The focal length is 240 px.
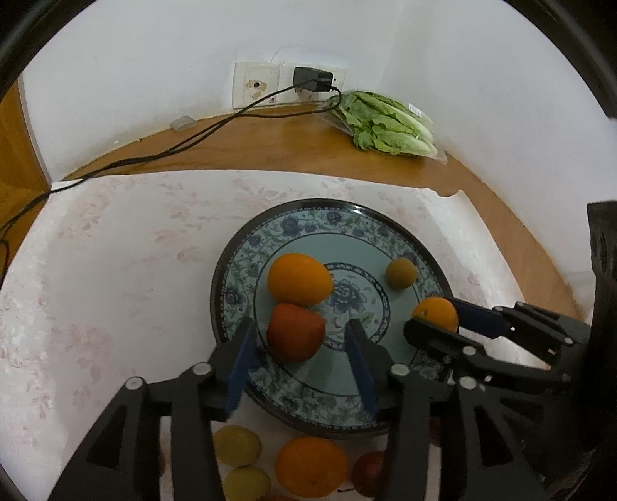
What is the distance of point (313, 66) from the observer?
13.80 inches

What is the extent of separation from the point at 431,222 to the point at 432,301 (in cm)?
14.3

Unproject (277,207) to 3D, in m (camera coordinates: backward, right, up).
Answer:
(-0.177, -0.016, 0.042)

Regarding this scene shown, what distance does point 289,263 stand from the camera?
0.439ft

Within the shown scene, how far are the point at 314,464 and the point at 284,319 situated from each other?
2.90 inches

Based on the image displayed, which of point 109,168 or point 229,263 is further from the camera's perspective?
point 109,168

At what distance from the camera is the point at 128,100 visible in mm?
208

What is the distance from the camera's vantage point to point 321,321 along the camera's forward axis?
0.399 feet

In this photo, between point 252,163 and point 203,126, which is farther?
point 203,126

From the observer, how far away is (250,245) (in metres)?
0.16

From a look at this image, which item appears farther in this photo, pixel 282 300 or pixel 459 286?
pixel 459 286

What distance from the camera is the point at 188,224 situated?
0.588ft

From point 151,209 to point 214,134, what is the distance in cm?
16.7

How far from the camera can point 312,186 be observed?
23.7 cm

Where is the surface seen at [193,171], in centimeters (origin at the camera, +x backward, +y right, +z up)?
(-22.9, -11.6, 10.0)

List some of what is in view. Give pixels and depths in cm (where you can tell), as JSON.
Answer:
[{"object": "wall socket", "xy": [287, 77], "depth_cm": 34.0}, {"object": "red apple", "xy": [295, 337], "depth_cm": 11.3}, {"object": "small yellow-green fruit", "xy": [400, 273], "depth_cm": 16.1}, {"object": "black cable", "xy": [149, 158]}, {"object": "orange", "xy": [298, 278], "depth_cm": 12.9}, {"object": "blue-patterned plate", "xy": [270, 235], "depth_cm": 17.2}]

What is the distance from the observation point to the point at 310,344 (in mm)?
115

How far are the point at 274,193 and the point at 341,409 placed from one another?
0.19 m
